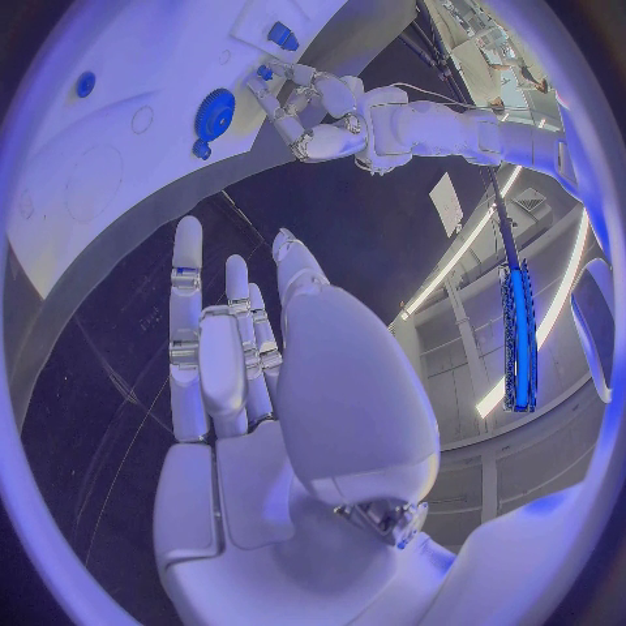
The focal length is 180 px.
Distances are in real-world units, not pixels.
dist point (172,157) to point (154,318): 0.580 m.
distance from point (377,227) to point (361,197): 0.172 m.
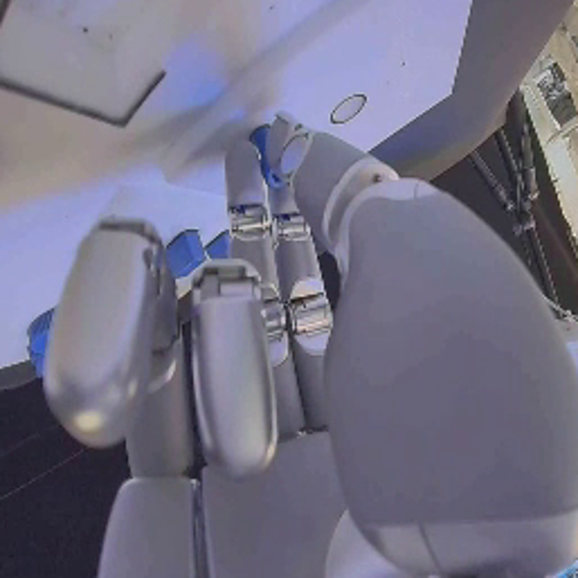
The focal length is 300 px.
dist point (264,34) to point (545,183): 1.638 m.
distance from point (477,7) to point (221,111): 0.140 m.
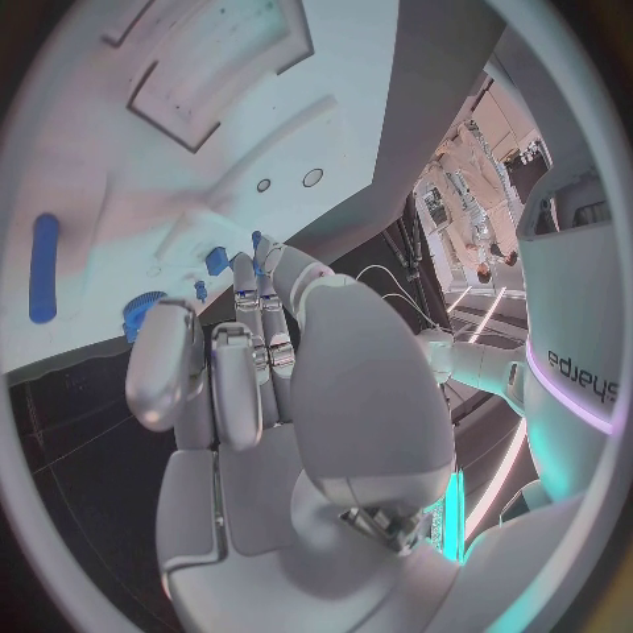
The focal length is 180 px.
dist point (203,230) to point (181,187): 0.050 m.
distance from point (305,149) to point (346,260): 0.576 m.
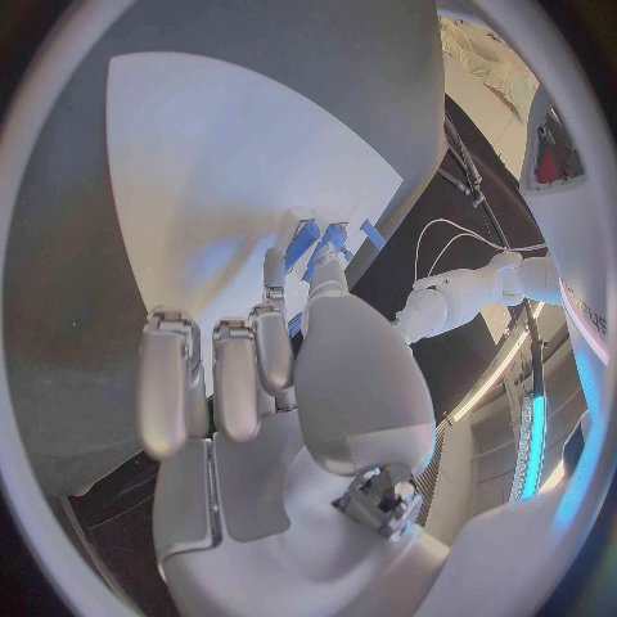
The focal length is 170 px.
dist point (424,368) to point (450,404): 0.319 m.
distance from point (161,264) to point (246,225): 0.056 m.
